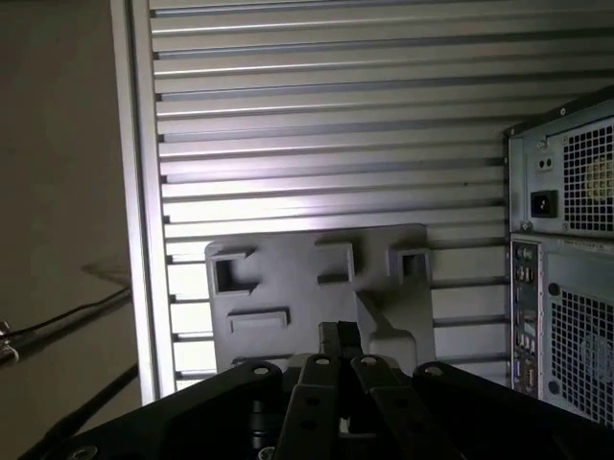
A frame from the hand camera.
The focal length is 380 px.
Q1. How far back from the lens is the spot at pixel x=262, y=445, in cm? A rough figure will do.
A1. 11 centimetres

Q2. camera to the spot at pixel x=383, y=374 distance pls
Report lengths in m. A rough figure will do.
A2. 0.11 metres

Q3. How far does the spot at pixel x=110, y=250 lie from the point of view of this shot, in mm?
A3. 1184 millimetres

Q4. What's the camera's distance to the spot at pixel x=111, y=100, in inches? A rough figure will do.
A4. 46 inches

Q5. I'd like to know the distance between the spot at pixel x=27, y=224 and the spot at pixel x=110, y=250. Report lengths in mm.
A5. 283 millimetres

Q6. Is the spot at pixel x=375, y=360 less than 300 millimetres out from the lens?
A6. Yes

